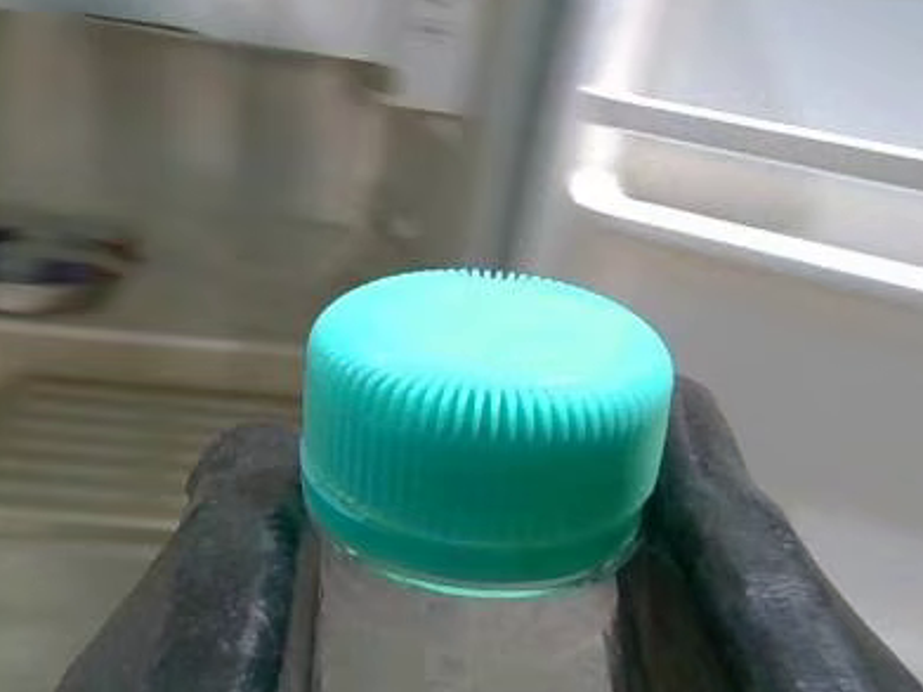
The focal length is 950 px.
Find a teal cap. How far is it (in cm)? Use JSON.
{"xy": [485, 409], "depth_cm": 6.6}
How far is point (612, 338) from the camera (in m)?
0.079
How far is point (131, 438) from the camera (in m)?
0.852
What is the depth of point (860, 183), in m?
0.394
